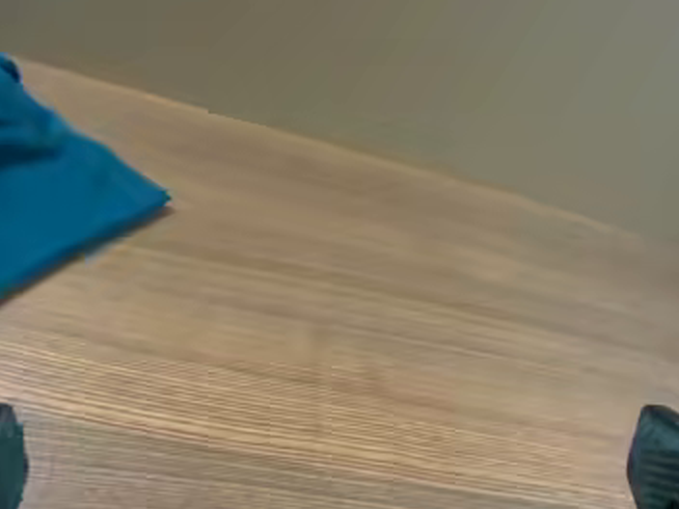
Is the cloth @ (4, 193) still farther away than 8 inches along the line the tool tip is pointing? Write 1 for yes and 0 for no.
1

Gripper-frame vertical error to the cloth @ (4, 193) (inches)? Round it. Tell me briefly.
Go 3 inches down.

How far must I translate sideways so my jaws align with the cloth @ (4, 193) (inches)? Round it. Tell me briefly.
For the cloth @ (4, 193): 8 inches left.

